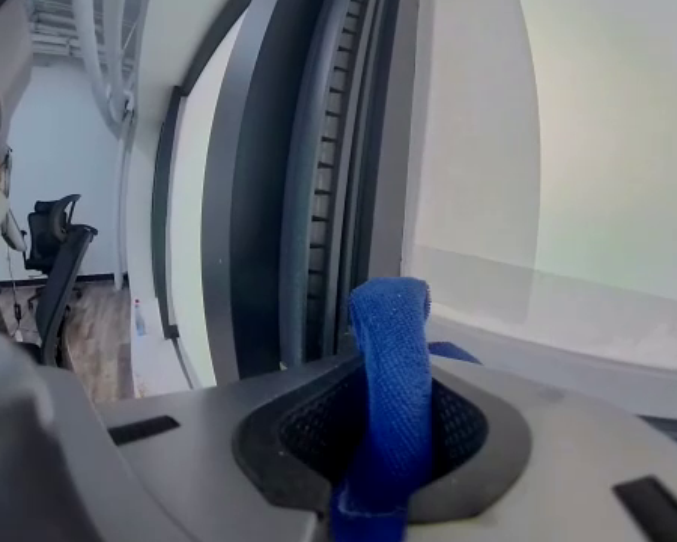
Compared with the spot at pixel 384,425, the spot at pixel 382,255 is farther from the lens by 7.0 cm.
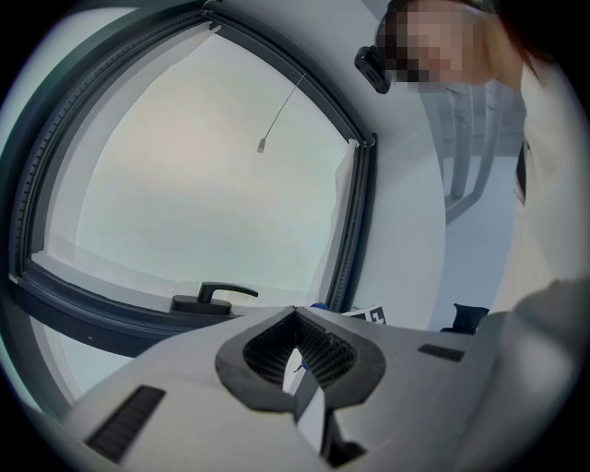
Compared with the spot at pixel 275,283, the spot at pixel 319,260 is farther from the lens by 10.0 cm.
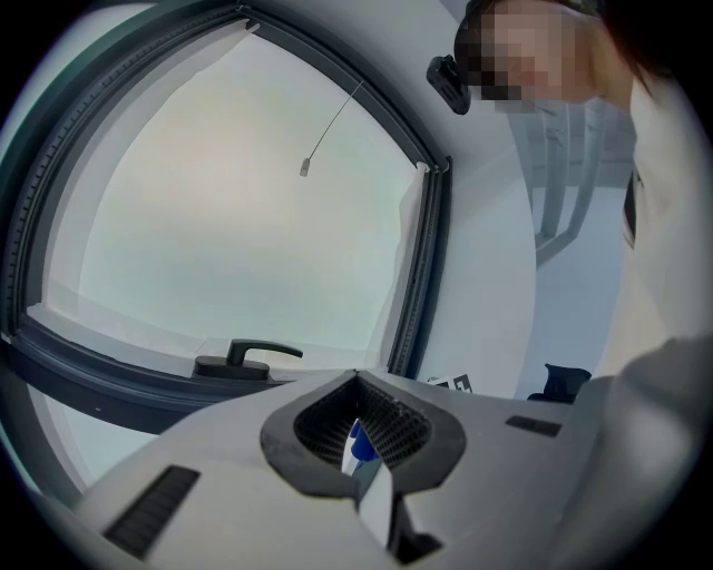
Compared with the spot at pixel 501,305, the spot at pixel 409,187 is farther from the lens by 16.8 cm.
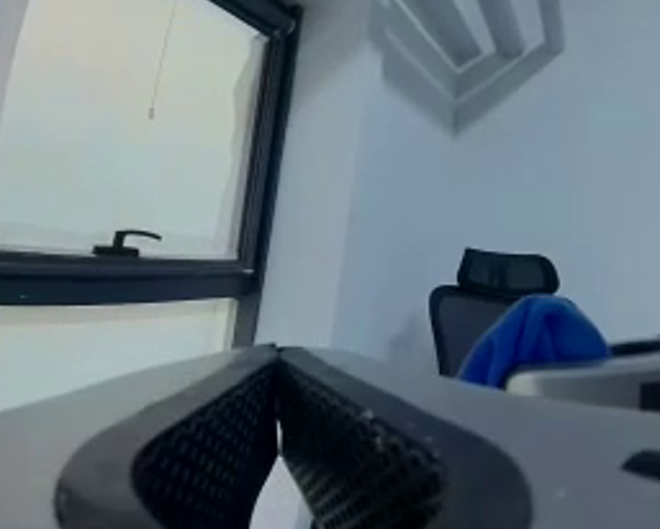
Compared with the spot at pixel 360,376, the spot at pixel 206,222 is farther from the lens by 96.2 cm.
